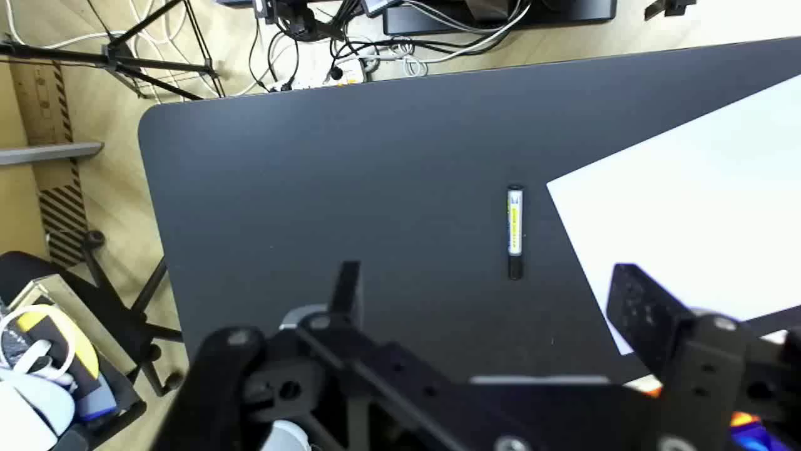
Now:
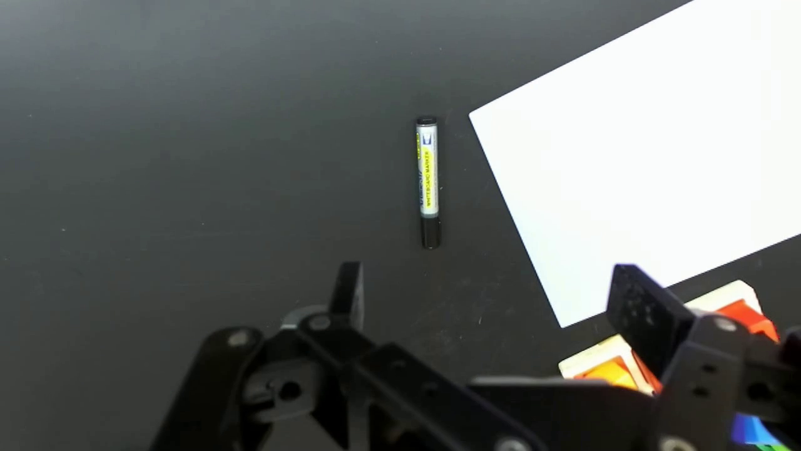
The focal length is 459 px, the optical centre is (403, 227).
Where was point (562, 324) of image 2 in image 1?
[622, 353]
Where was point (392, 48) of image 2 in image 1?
[493, 138]
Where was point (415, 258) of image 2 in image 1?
[502, 286]
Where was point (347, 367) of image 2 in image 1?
on the gripper
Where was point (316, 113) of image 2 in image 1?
[439, 179]
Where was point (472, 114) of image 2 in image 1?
[549, 183]
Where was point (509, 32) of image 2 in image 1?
[577, 129]
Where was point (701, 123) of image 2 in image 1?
[735, 197]
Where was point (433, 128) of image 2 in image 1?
[520, 192]
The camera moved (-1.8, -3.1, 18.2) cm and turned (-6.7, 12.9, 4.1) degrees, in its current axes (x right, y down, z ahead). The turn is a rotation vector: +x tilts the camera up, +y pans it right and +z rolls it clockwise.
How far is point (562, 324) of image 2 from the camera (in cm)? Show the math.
In image 1: (622, 353)
Lens distortion: small
Corrected for the turn = (622, 353) rotated by (6.7, -12.9, -4.1) degrees = (508, 279)
Disparity in x = 508 - 562 = -54 px
Pixels from centre = 508 - 403 = 105 px
Depth = (focal length · move right - pixels from centre · move ahead) / disparity = (459 · (-1.8) - 105 · 18.2) / (-54) = (-826.2 - 1911) / (-54) = -2737.2 / (-54) = 50.7 cm
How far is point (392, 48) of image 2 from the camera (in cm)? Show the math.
In image 1: (493, 138)
Lens distortion: small
Corrected for the turn = (493, 138) rotated by (6.7, -12.9, -4.1) degrees = (381, 80)
Disparity in y = 80 - 48 = 32 px
Pixels from centre = 80 - 227 = -147 px
Depth = (focal length · move down - pixels from centre · move ahead) / disparity = (459 · (-3.1) - (-147) · 18.2) / 32 = (-1422.9 - (-2675.4)) / 32 = 1252.5 / 32 = 39.1 cm
